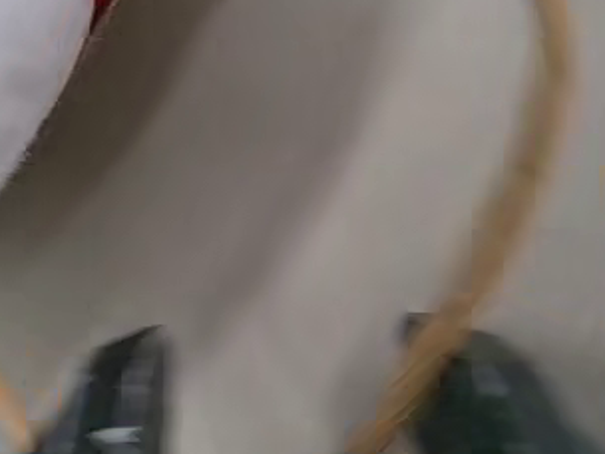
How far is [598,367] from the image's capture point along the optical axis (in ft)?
0.348

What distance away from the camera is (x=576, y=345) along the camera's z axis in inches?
4.25

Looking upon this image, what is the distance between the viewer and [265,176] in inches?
5.93

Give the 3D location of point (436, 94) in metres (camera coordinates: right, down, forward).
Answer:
(0.022, -0.022, 0.136)

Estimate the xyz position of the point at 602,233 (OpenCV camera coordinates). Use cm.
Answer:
(4.0, 0.1, 11.2)

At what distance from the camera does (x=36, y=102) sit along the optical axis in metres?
0.112

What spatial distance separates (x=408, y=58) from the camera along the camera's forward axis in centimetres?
14.3

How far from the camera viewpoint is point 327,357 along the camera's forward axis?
122 millimetres

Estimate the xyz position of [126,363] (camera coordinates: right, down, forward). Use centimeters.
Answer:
(-1.9, 1.5, 8.2)

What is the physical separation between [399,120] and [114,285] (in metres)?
0.064

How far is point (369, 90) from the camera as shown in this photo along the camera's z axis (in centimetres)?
14.6

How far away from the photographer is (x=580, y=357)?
10.7cm

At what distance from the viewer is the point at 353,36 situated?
15.3 cm
